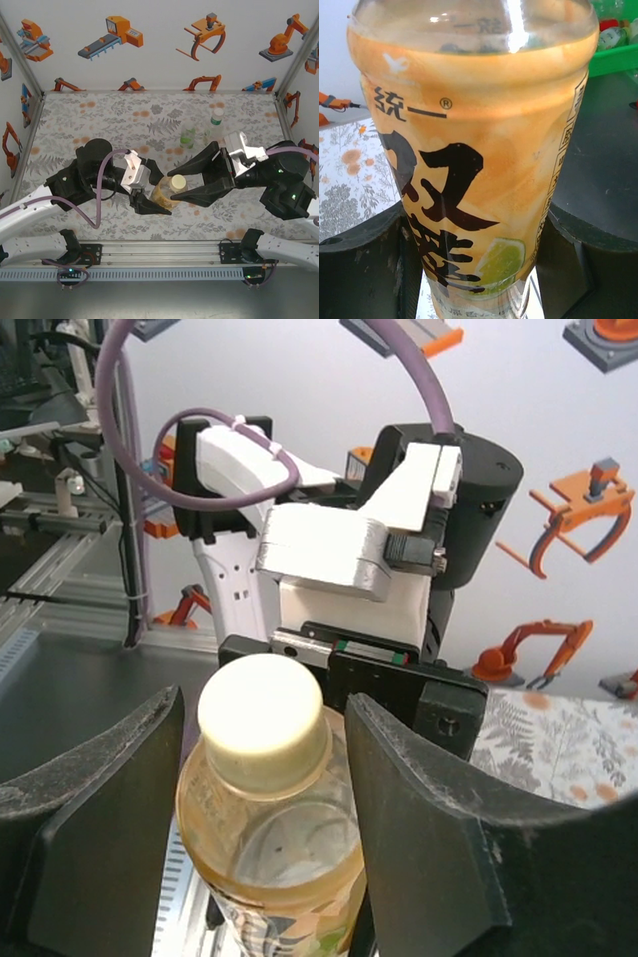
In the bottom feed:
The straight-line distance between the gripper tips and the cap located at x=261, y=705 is 3 cm.
